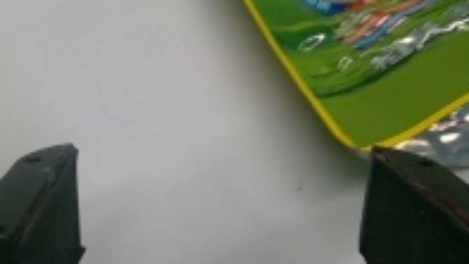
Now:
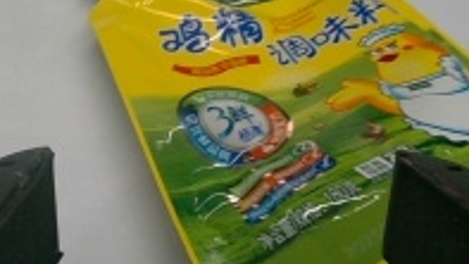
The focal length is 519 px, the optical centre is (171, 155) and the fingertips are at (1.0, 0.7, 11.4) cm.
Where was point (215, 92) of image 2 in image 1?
out of view
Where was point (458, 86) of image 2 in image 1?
out of view
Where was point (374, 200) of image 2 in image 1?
out of view
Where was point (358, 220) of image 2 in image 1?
out of view
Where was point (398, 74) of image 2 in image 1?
out of view
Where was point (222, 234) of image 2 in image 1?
[328, 63]
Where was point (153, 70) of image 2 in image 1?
out of view
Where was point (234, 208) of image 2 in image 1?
[339, 41]
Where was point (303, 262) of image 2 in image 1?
[423, 75]
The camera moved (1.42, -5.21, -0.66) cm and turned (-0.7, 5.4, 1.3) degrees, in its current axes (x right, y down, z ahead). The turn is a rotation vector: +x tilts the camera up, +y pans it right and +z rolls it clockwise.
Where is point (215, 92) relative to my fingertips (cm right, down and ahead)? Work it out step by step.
In image 1: out of view, so can't triangulate
Depth ≈ 19.9 cm
Right of the camera = (x - centre x) * depth / focal length = (215 - 171) * 19.9 / 519 = 1.7 cm
Down from the camera = (y - centre y) * depth / focal length = (92 - 155) * 19.9 / 519 = -2.4 cm
From the fingertips = (right, down, depth) - fingertips = (1.7, -2.4, 19.9) - (1.0, 0.7, 11.4) = (0.7, -3.1, 8.5) cm
Between the fingers? no
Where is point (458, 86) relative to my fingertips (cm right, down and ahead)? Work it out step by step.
In image 1: out of view, so can't triangulate
Depth ≈ 17.5 cm
Right of the camera = (x - centre x) * depth / focal length = (458 - 171) * 17.5 / 519 = 9.7 cm
Down from the camera = (y - centre y) * depth / focal length = (86 - 155) * 17.5 / 519 = -2.3 cm
From the fingertips = (right, down, depth) - fingertips = (9.7, -2.3, 17.5) - (1.0, 0.7, 11.4) = (8.7, -3.0, 6.1) cm
Between the fingers? no
